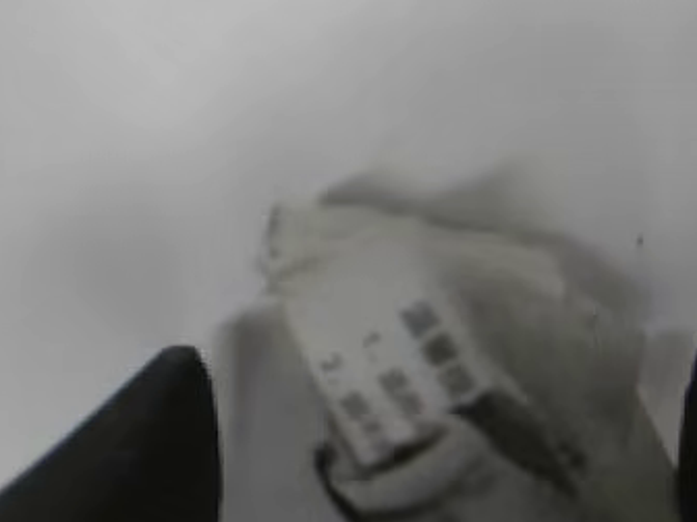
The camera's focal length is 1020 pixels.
Question: In this image, is the spot at (54, 359) over 6 centimetres away from the camera?
A. No B. Yes
Answer: B

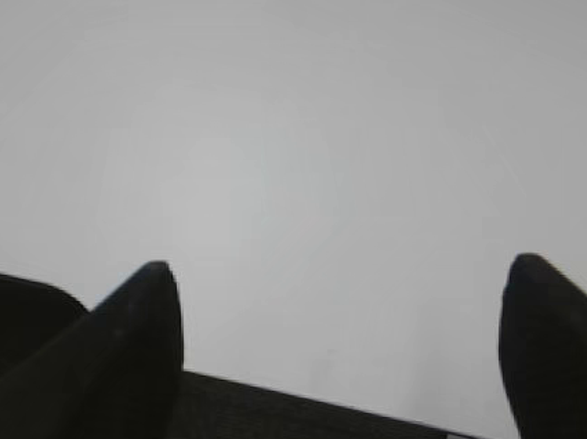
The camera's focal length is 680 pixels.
Question: In this image, is the bare white desk at (350, 72) over 60 centimetres away from the camera?
A. No B. Yes
Answer: A

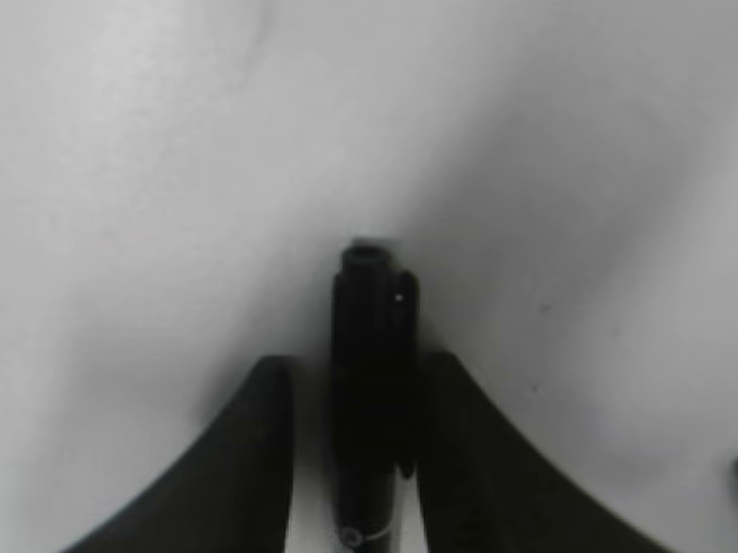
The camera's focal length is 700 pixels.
Question: In this image, is the pen at (366, 319) over 6 centimetres away from the camera?
A. Yes B. No
Answer: A

